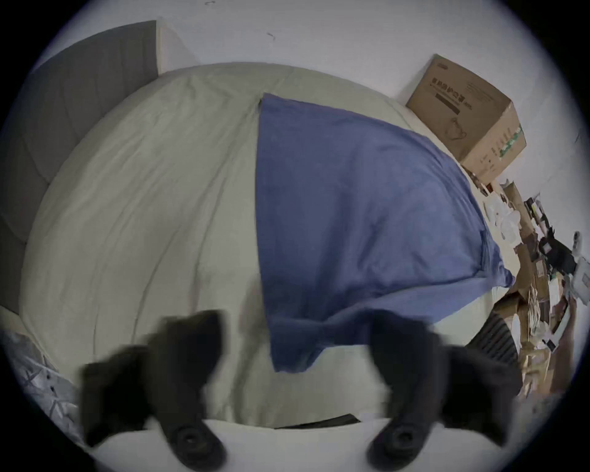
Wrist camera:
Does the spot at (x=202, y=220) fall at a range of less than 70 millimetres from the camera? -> Nope
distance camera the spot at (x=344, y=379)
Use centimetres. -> 11 centimetres
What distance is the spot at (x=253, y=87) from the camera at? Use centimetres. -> 33 centimetres
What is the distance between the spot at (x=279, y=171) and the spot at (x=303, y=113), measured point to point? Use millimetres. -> 192 millimetres
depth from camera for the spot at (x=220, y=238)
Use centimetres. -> 15 centimetres
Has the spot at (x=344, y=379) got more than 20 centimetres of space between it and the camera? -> Nope
